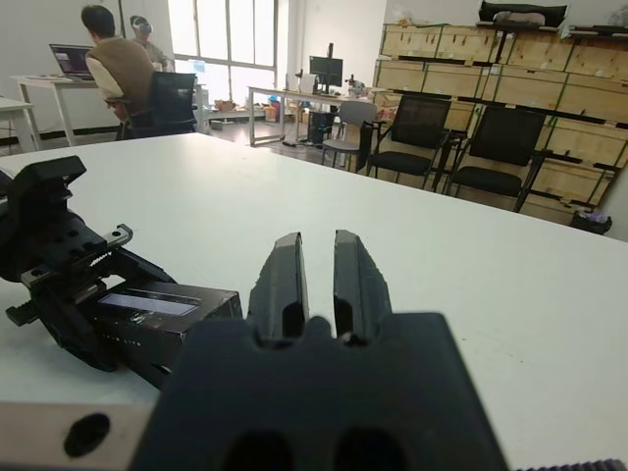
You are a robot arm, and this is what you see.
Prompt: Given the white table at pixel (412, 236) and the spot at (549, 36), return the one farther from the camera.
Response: The spot at (549, 36).

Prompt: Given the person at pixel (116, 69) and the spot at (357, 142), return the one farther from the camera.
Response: The spot at (357, 142).

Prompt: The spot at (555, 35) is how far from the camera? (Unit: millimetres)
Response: 2153 mm.

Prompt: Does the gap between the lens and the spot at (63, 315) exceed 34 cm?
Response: No.

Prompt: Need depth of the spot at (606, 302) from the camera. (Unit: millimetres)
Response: 337 mm.

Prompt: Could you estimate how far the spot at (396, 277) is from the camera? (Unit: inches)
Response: 13.1 in.

